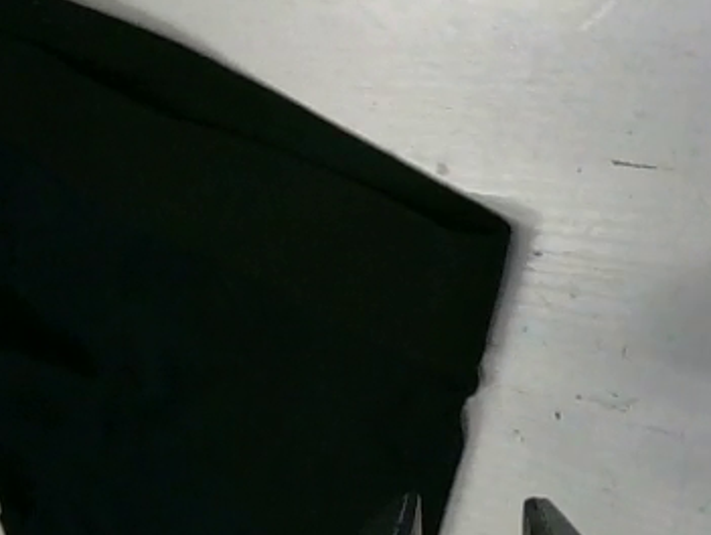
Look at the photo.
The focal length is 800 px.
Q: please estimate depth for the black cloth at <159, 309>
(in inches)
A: 10.5
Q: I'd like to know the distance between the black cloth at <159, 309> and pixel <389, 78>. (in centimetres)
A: 11.5
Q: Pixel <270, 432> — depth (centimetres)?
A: 25.6
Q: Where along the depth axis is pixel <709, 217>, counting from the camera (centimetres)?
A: 16.3
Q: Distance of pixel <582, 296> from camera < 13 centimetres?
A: No.
